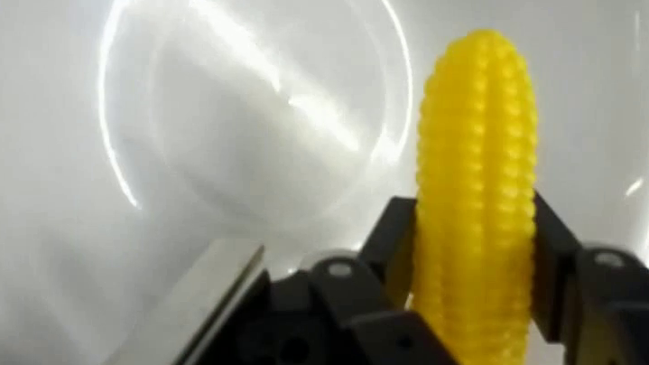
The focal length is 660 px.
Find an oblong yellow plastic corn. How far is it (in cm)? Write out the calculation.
Pixel: (477, 110)
Edge pixels: (417, 201), (533, 205)
Size in pixels = sqrt((533 - 417)^2 + (205 - 201)^2) = 116 px
True size ≈ 2.6 cm
Distance from the camera = focal length * true size / size in pixels = 660 * 2.6 / 116 = 14.8 cm
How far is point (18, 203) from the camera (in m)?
0.14
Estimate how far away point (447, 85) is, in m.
0.15
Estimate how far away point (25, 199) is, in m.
0.14
